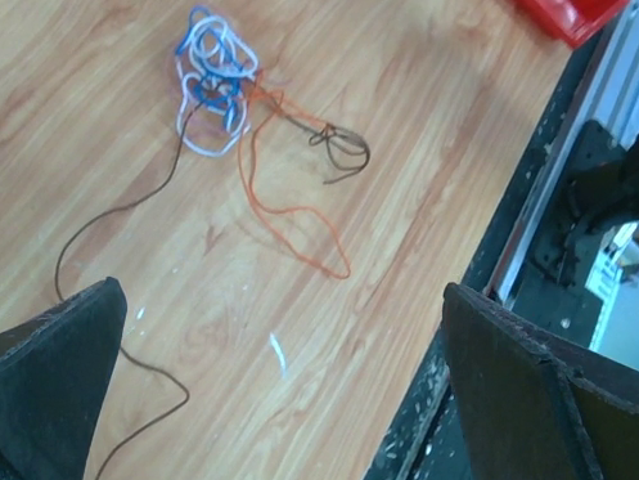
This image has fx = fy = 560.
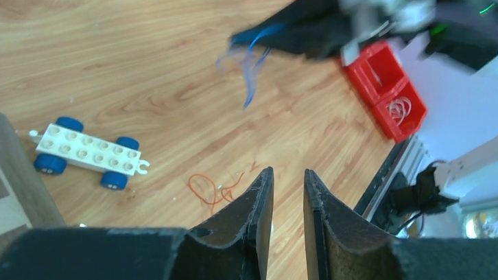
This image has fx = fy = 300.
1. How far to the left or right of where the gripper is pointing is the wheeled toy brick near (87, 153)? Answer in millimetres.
224 left
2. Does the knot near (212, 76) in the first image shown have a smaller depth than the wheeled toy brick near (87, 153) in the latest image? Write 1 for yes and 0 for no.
0
